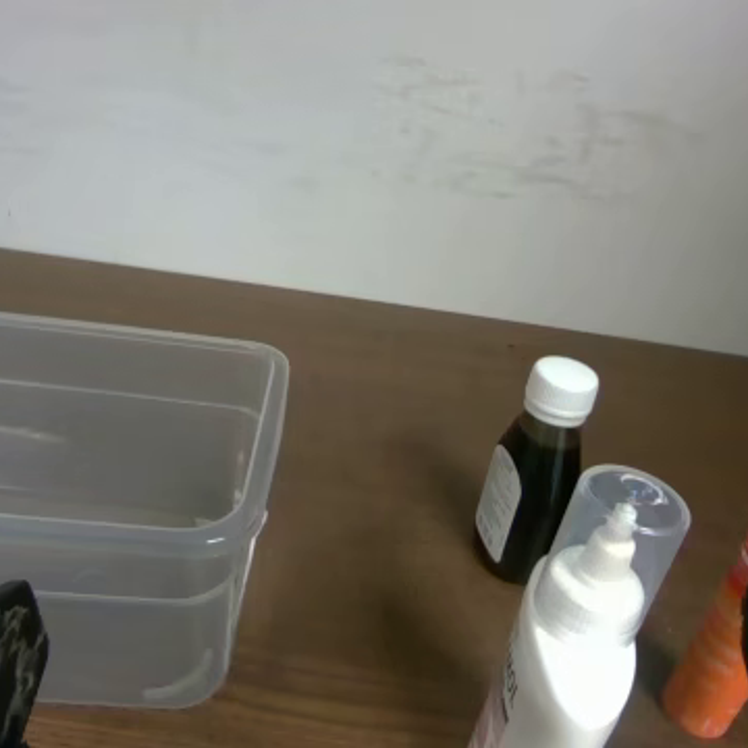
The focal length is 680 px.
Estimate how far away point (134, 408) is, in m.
0.322
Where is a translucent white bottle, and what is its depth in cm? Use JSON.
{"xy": [559, 695], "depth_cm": 17.4}
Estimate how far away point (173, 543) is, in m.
0.205
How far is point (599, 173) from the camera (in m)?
0.555
